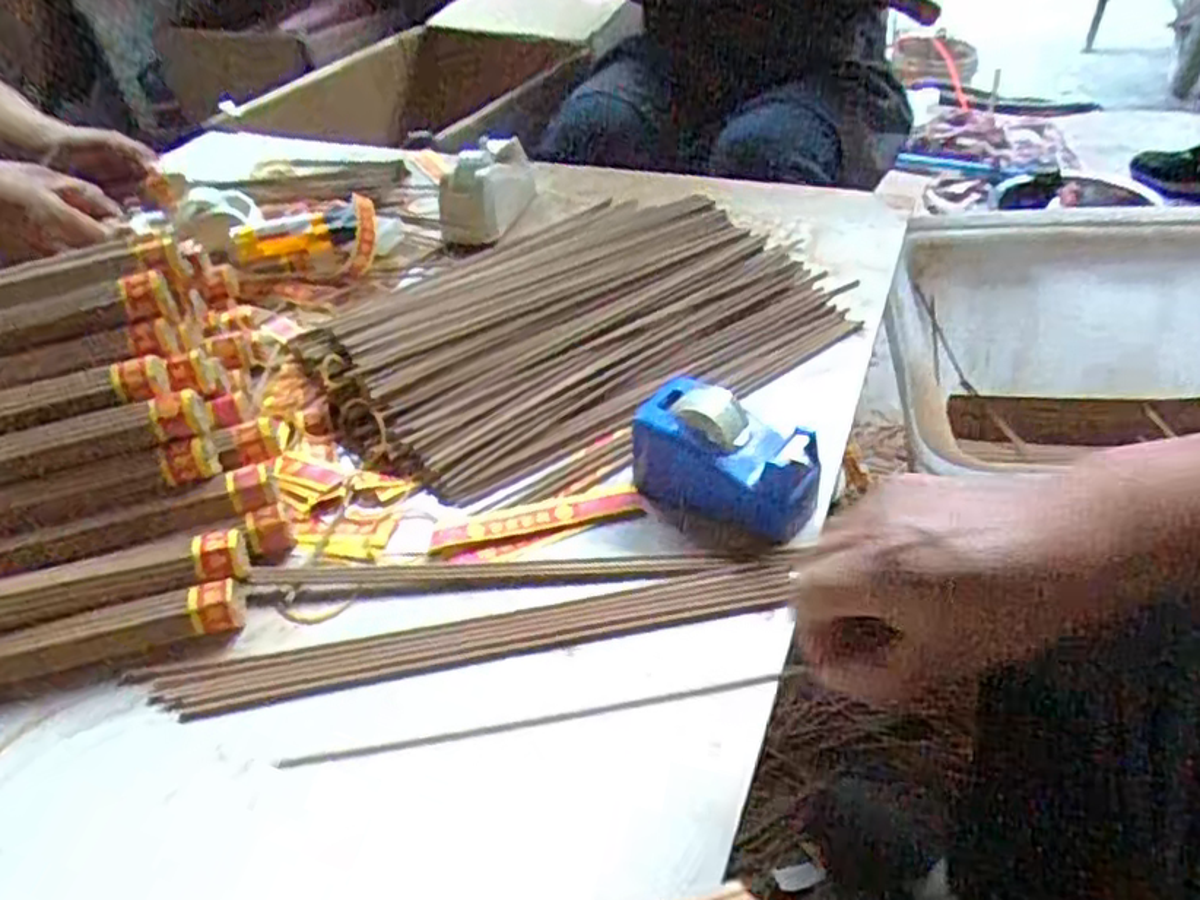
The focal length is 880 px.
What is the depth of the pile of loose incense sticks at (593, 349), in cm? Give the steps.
Opposite edges: (350, 450), (801, 260)
Real size ≈ 35.9 cm
Size in pixels = √((801 − 350)² + (450 − 260)²) = 489 px
Distance = focal length × real size ÷ size in pixels = 880 × 35.9 ÷ 489 = 64.6 cm
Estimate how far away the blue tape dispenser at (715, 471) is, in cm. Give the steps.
Opposite edges: (632, 463), (820, 463)
Real size ≈ 10.3 cm
Size in pixels = 820 − 632 = 188 px
Distance = focal length × real size ÷ size in pixels = 880 × 10.3 ÷ 188 = 48.2 cm
